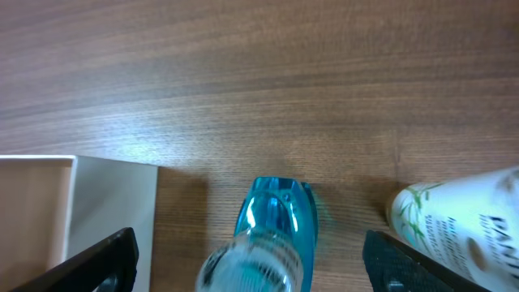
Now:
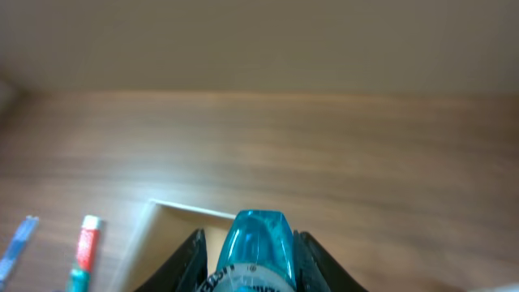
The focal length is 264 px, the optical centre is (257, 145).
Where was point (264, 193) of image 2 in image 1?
[124, 104]
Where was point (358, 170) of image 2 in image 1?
[248, 38]
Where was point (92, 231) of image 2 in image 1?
out of view
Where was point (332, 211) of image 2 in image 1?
[216, 108]
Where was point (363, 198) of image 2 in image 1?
[258, 79]
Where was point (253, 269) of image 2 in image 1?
moved
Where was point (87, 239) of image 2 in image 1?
out of view
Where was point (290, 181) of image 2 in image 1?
[157, 78]
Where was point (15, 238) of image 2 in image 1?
out of view
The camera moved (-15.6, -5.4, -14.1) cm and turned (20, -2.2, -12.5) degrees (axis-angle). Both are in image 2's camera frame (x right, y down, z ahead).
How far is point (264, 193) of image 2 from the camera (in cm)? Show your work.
Same point in image 1: (124, 104)
Lens distortion: small
With the camera's turn undone = (124, 104) rotated by (-20, 2.2, 12.5) degrees = (140, 170)
Parallax in x = 140 - 264 = -124 px
Pixels from centre = 140 - 257 = -117 px
Depth = (focal length · move right - pixels from centre · move ahead) / parallax = (264 · (-15.6) - (-117) · (-14.1)) / (-124) = (-4118.4 - 1649.7) / (-124) = -5768.1 / (-124) = 46.5 cm
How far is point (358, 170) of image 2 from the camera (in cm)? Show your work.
Same point in image 1: (248, 38)
Lens distortion: small
With the camera's turn undone = (248, 38) rotated by (-20, 2.2, 12.5) degrees = (271, 136)
Parallax in x = 271 - 358 = -87 px
Pixels from centre = 271 - 257 = 14 px
Depth = (focal length · move right - pixels from centre · move ahead) / parallax = (264 · (-15.6) - 14 · (-14.1)) / (-87) = (-4118.4 - (-197.4)) / (-87) = -3921 / (-87) = 45.1 cm
